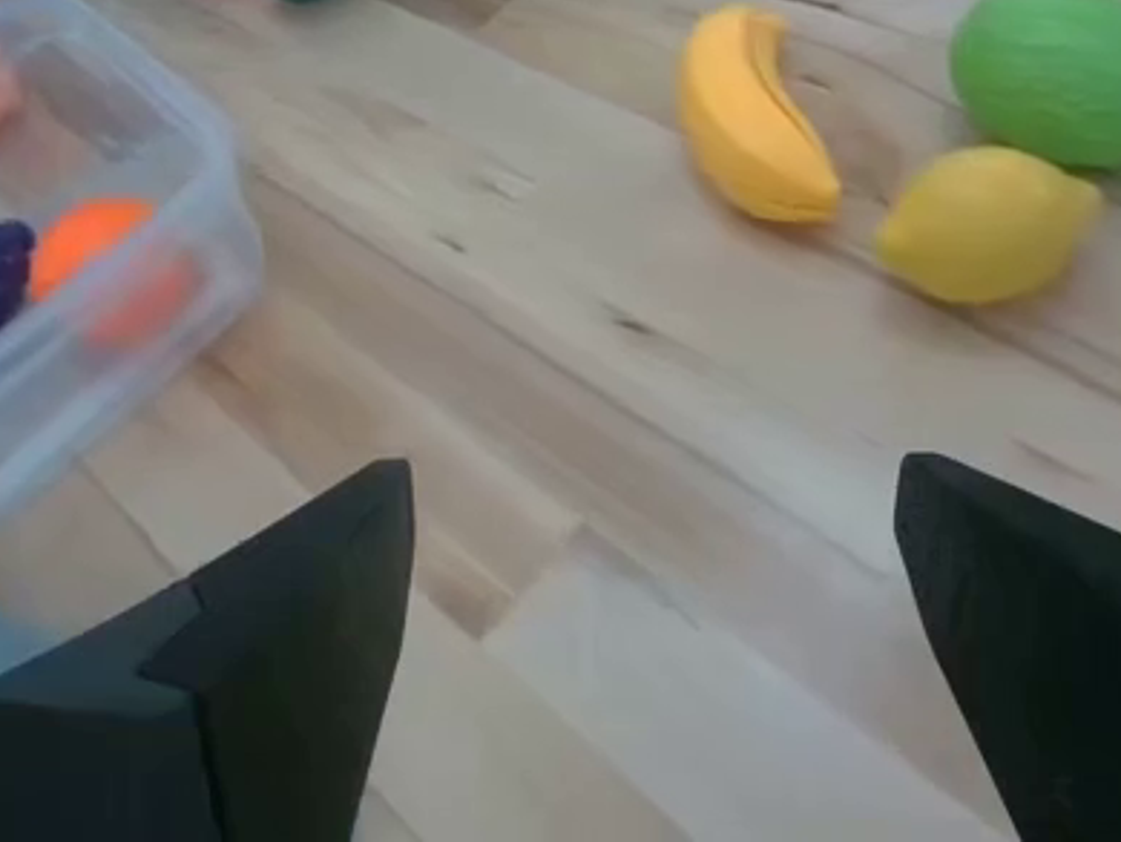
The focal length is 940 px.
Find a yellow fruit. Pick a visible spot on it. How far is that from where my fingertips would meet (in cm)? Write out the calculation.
Where the fingertips would meet: pixel (663, 489), depth ≈ 10.9 cm
Yellow fruit: pixel (760, 153), depth ≈ 28.6 cm
Ahead = object depth - fingertip depth = 28.6 - 10.9 = 17.7 cm
Right of the fingertips ≈ 4.7 cm
Down from the fingertips ≈ -7.3 cm
Distance = √(ahead² + right² + down²) = √(17.7² + 4.7² + (-7.3)²) = 19.7 cm
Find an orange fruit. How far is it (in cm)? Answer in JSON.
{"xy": [127, 320], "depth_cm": 28.6}
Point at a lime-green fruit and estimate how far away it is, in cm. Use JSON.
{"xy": [1073, 79], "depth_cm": 26.2}
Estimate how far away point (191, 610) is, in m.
0.068
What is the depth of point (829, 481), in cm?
25.4
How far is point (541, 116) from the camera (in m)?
0.355
